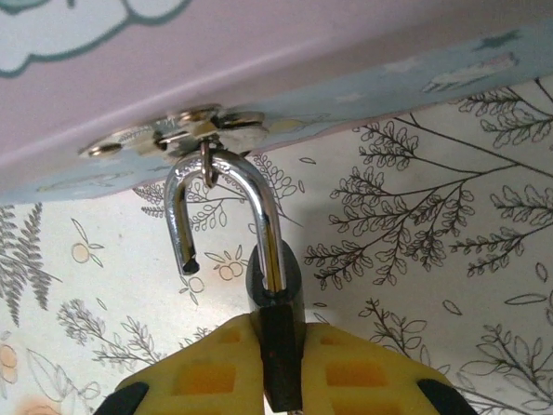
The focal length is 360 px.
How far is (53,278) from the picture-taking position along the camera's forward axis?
0.15 meters

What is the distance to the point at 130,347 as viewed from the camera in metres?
0.14

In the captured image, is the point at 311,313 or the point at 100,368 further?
the point at 100,368

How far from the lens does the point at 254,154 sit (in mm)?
115

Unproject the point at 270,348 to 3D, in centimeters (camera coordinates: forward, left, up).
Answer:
(7.7, 0.1, -3.0)

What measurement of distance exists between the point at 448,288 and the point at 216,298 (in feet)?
0.24

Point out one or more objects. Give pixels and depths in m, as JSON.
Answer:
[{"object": "padlock", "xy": [275, 291], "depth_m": 0.078}]

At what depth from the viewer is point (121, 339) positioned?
0.14 m

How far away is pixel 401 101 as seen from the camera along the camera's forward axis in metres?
0.08

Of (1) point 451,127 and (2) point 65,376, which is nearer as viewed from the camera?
(1) point 451,127

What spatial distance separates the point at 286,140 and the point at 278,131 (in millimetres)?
18

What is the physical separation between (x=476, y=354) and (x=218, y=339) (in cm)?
7.2

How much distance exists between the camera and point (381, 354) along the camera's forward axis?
2.83 inches

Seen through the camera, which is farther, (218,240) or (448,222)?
(218,240)

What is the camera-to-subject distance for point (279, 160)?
0.11 metres

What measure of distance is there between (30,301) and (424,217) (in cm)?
16.0

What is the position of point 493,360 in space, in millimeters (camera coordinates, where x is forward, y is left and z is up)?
(99, -59, -42)

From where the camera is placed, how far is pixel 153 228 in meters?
0.13
